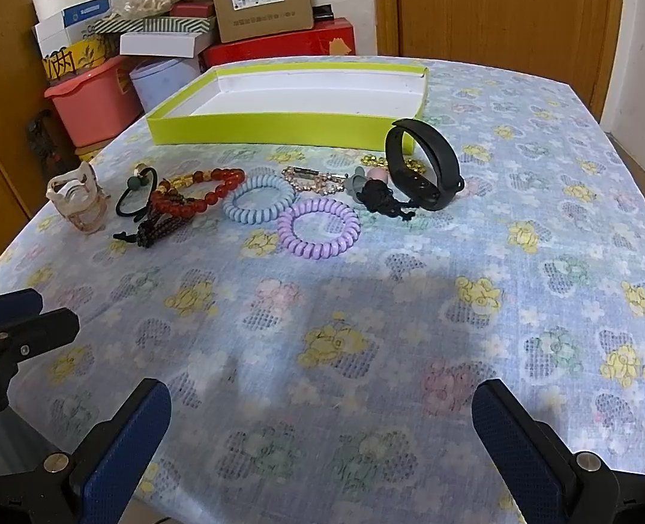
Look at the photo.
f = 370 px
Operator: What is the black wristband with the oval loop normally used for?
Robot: Wearing on the wrist
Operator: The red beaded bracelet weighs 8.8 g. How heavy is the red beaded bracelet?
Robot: 8.8 g
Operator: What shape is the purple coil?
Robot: It is a round ring with an open middle.
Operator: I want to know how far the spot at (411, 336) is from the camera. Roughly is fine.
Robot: 0.18 m
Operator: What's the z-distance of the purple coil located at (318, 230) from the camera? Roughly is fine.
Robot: 0.24 m
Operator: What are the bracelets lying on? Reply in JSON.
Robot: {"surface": "table covered with a patterned cloth"}
